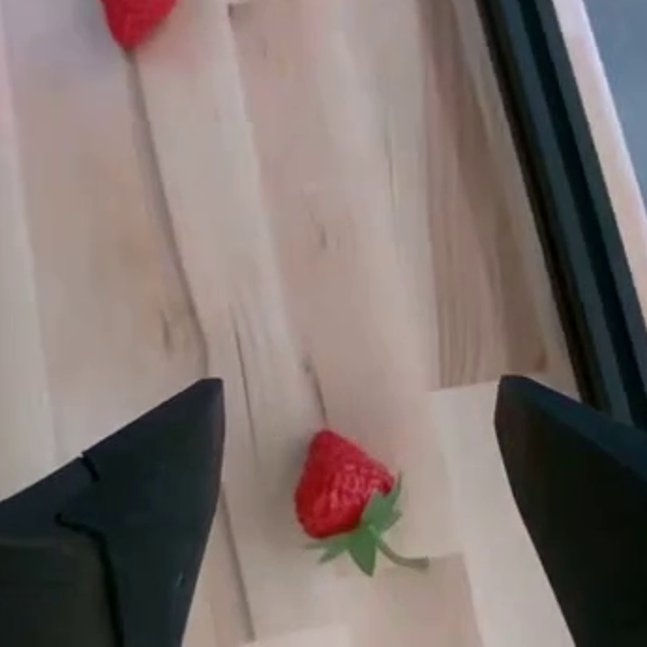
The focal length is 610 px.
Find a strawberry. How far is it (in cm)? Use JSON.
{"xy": [347, 488], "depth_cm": 18.4}
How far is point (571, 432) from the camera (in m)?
0.082
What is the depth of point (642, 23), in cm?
121.3
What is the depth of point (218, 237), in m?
0.224
